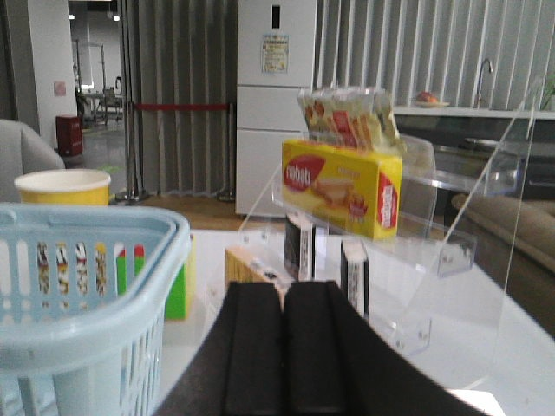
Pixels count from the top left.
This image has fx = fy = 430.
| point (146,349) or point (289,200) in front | point (146,349) |
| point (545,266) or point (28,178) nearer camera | point (28,178) |
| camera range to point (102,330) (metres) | 0.234 |
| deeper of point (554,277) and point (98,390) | point (554,277) |
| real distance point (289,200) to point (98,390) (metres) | 0.399 |
